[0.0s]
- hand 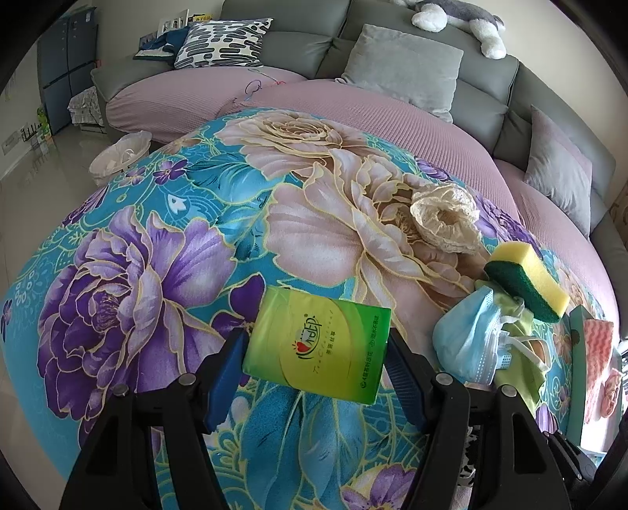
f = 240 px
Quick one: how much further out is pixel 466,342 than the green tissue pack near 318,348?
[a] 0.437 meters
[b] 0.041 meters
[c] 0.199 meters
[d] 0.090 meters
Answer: b
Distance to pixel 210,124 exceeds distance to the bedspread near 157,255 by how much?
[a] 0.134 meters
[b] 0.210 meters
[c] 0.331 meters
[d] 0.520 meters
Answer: a
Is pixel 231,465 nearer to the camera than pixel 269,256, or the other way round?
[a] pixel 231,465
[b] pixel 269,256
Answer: a
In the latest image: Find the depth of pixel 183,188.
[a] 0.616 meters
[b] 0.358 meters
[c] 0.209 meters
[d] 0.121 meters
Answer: c
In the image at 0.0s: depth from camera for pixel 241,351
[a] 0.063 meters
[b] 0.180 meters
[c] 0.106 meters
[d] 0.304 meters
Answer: c
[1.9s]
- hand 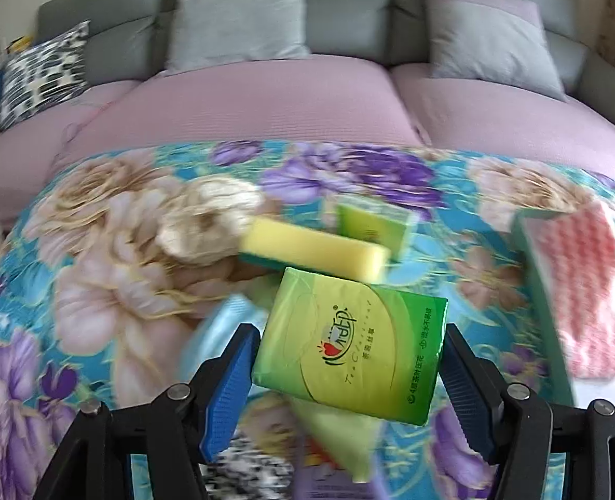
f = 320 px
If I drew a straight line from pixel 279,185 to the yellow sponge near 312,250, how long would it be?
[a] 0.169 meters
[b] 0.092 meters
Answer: a
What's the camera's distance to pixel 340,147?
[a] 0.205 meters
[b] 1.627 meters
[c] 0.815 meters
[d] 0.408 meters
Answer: d
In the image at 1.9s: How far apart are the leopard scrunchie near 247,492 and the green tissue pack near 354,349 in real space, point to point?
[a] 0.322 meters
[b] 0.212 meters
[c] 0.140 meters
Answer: c
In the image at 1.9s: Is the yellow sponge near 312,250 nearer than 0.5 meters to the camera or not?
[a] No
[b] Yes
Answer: b
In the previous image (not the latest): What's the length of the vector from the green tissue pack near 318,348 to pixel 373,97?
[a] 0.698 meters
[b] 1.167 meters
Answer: a
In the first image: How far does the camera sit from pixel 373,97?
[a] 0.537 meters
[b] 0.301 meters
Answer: a
